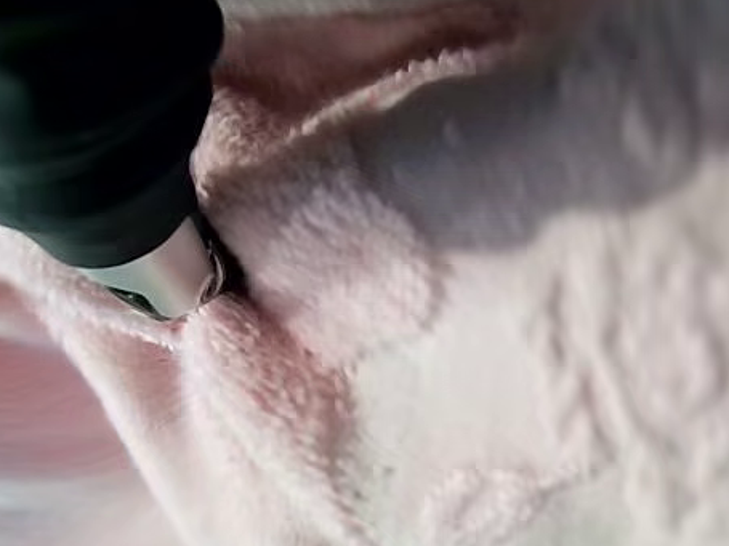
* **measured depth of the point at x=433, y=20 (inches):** 4.0
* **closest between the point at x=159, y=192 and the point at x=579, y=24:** point at x=159, y=192
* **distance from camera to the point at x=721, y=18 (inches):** 3.7
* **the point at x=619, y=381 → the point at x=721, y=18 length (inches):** 2.6
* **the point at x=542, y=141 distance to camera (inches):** 4.0
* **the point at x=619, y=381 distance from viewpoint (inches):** 4.0
